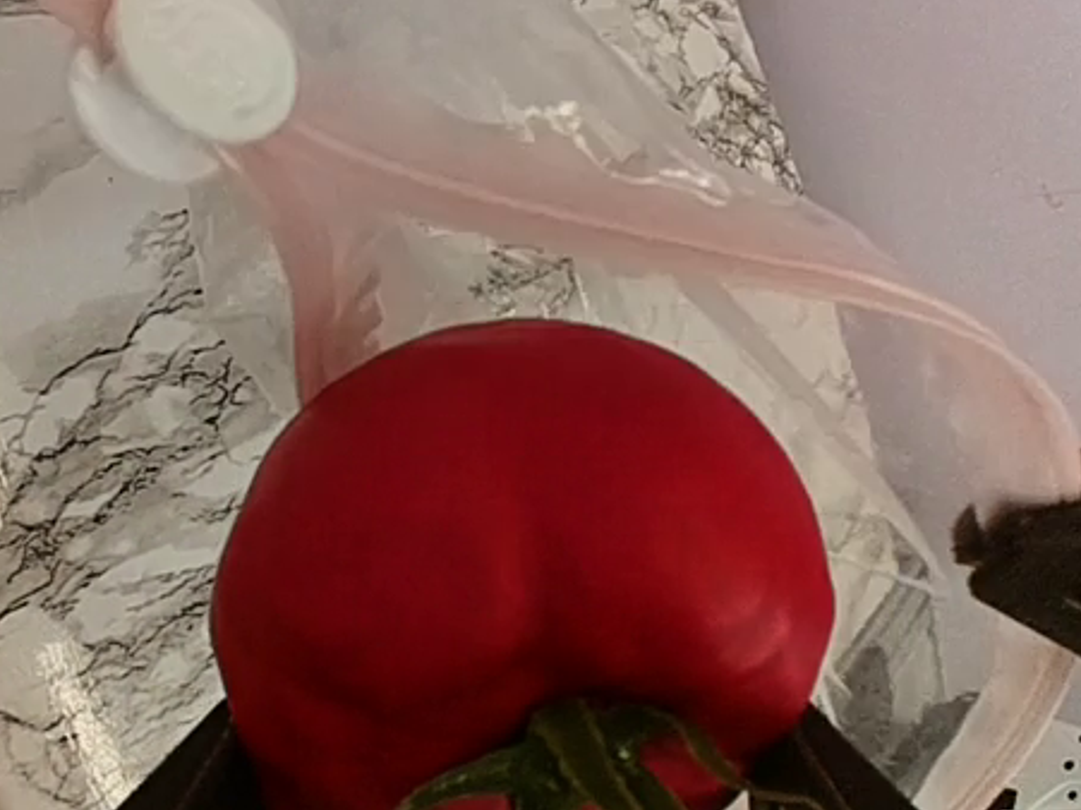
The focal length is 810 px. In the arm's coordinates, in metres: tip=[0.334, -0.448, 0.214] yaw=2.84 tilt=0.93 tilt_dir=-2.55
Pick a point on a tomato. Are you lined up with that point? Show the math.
Tomato: pixel (523, 578)
Where the gripper would land if lowered straight down: (509, 738)
Offset right in the image ~ -0.018 m
Offset up in the image ~ 0.023 m
Image right, in the arm's axes = (cos(yaw), sin(yaw)) = (cos(2.84), sin(2.84)) = (-0.955, 0.297)
Image up, in the arm's axes = (-sin(yaw), cos(yaw)) = (-0.297, -0.955)
Move = offset right * image right + offset up * image up = -0.018 * (-0.955, 0.297) + 0.023 * (-0.297, -0.955) = (0.010, -0.027) m
New position = tip + move = (0.334, -0.448) + (0.010, -0.027) = (0.344, -0.475) m
Distance to move = sqrt(0.010**2 + (-0.027)**2) = 0.029 m
Lined up (within 0.02 m)? 0.029 >= 0.02, so no
